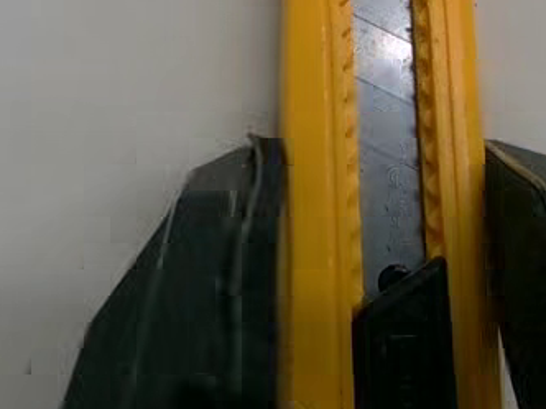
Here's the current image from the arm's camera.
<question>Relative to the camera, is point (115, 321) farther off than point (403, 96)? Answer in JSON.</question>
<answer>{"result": false}</answer>
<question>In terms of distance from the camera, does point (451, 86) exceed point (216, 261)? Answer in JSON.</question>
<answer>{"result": true}</answer>
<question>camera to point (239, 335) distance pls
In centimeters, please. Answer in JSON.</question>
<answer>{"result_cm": 6.1}</answer>
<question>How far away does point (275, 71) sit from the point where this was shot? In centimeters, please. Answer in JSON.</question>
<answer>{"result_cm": 9.6}</answer>
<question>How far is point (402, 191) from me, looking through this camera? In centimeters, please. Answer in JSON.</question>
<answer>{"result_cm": 9.5}</answer>
